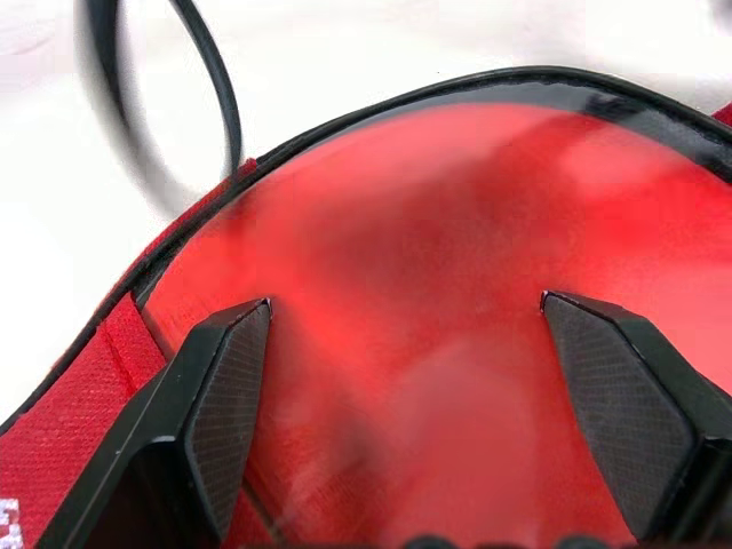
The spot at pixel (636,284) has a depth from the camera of 10.5 cm.
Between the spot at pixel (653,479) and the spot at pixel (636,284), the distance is 5.2 cm.
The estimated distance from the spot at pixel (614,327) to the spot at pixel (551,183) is 5.4 cm.
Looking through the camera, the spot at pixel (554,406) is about 9.5 cm away.
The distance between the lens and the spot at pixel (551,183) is 11.6 cm.
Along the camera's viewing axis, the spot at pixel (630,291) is 10.4 cm out.
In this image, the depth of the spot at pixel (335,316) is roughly 10.3 cm.
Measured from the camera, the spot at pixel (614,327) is 7.4 cm away.
